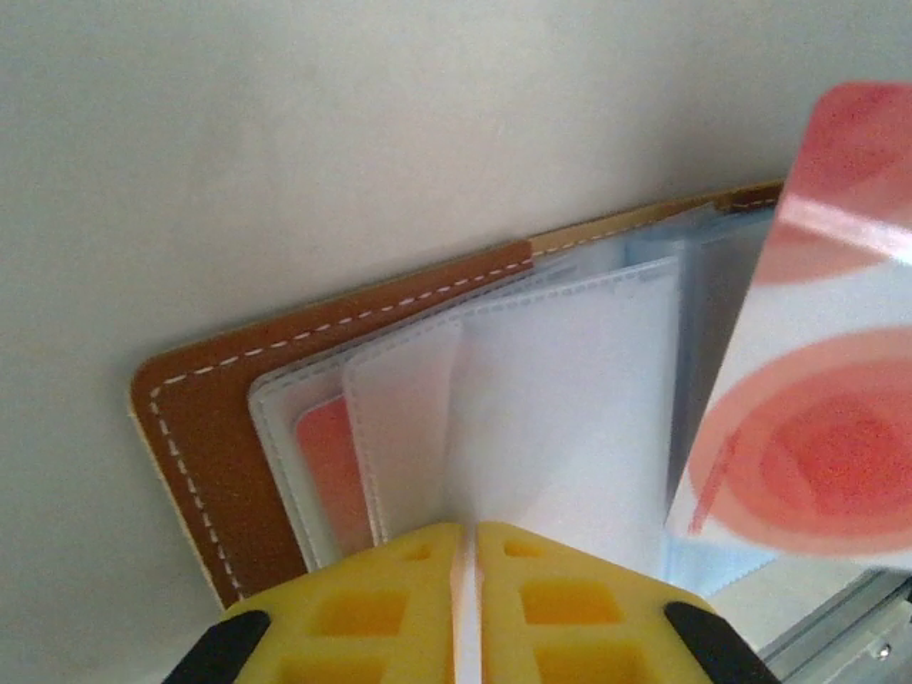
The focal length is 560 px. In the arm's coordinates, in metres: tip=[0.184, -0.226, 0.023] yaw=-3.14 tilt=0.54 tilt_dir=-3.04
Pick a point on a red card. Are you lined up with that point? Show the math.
Red card: pixel (338, 472)
Going straight down, the gripper lands at: (437, 515)
Gap right in the image: about -0.019 m
Gap up in the image: about 0.021 m
Image right, in the arm's axes = (cos(yaw), sin(yaw)) = (cos(-3.14), sin(-3.14)) = (-1.000, -0.002)
Image up, in the arm's axes = (-sin(yaw), cos(yaw)) = (0.002, -1.000)
Move = gap right * image right + gap up * image up = -0.019 * (-1.000, -0.002) + 0.021 * (0.002, -1.000) = (0.019, -0.021) m
Goal = tip + move = (0.184, -0.226) + (0.019, -0.021) = (0.203, -0.247) m
Length of the move = sqrt(0.019^2 + (-0.021)^2) = 0.028 m
Lined up (within 0.02 m)? 0.028 >= 0.02, so no
